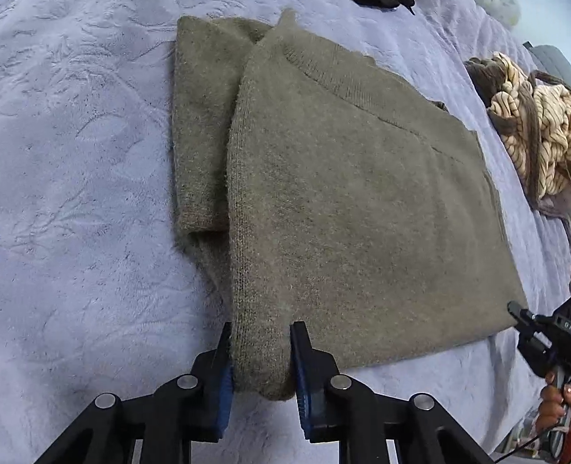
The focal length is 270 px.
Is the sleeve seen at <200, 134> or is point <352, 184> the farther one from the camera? point <352, 184>
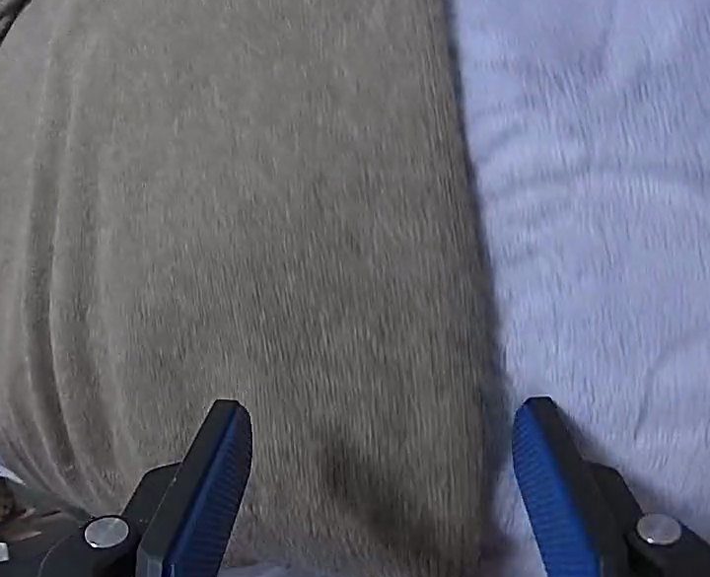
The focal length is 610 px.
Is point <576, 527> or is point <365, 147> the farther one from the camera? point <365, 147>
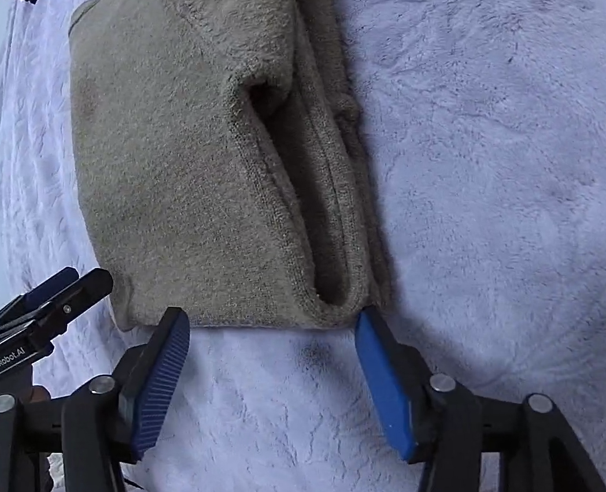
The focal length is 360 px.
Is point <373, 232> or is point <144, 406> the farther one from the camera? point <373, 232>
